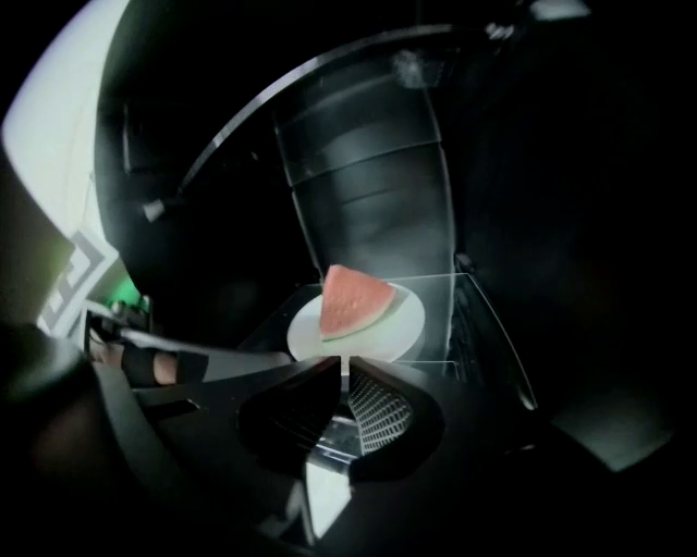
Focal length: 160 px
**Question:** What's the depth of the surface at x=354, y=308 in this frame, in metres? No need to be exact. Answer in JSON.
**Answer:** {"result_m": 0.16}

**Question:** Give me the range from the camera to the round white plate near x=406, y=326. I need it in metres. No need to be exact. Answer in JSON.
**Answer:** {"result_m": 0.15}

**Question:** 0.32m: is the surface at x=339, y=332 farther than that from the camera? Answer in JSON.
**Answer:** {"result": false}

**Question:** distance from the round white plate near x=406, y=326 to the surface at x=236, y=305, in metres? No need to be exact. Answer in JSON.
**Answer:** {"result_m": 0.21}

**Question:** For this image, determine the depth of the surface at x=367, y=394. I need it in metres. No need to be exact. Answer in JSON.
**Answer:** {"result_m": 0.08}

